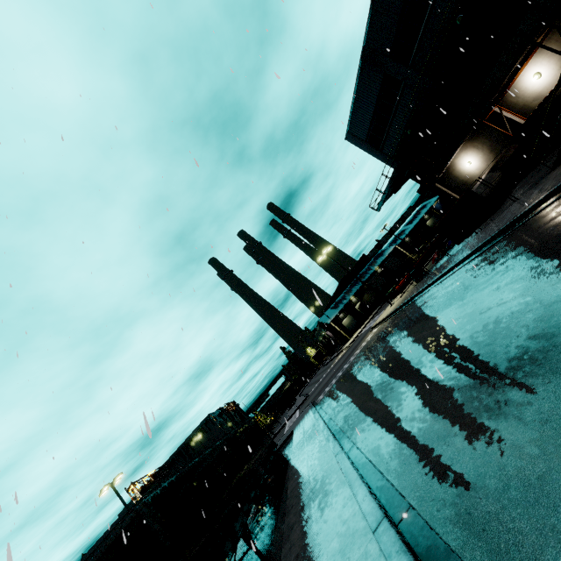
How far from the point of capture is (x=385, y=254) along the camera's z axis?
6500 cm

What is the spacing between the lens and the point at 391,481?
19.0 ft

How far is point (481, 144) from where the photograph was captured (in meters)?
21.3

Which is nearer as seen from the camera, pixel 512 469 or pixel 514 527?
pixel 514 527

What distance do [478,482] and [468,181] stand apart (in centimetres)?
2695

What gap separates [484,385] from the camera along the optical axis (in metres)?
5.41

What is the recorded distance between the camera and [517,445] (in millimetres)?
3742

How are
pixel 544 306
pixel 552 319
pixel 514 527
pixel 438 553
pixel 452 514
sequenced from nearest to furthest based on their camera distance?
pixel 514 527
pixel 438 553
pixel 452 514
pixel 552 319
pixel 544 306

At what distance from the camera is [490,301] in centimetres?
819

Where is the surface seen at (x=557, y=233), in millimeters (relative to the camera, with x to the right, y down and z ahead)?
(7510, -1273, 7617)

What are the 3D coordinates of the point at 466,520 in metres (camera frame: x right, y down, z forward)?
(2.38, 3.07, 3.59)

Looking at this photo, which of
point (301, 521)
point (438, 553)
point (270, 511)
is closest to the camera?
point (438, 553)

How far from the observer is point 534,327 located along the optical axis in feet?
17.6

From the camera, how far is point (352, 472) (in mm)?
7031

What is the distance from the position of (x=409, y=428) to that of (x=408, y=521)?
2.70 m

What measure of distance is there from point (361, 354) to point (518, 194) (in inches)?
653

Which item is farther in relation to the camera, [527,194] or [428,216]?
[428,216]

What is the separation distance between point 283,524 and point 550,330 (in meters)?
11.1

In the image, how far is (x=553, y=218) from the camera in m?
8.65

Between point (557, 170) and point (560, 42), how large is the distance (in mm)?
9677

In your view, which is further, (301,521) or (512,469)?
(301,521)

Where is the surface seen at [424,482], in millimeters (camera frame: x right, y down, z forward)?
(2494, 3495, 4852)

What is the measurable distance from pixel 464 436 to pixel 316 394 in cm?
3442
